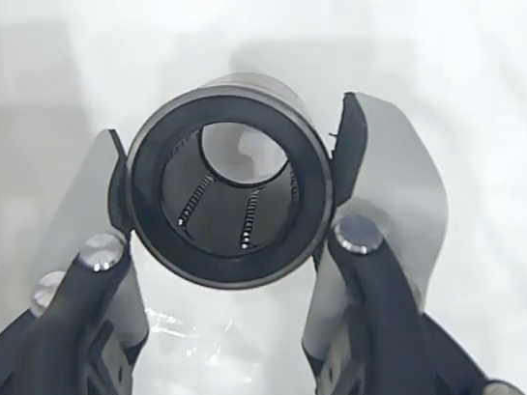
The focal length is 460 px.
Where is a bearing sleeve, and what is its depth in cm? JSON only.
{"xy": [220, 233], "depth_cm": 12.7}
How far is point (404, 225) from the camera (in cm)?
8.9
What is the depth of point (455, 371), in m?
0.074
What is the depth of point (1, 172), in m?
0.208
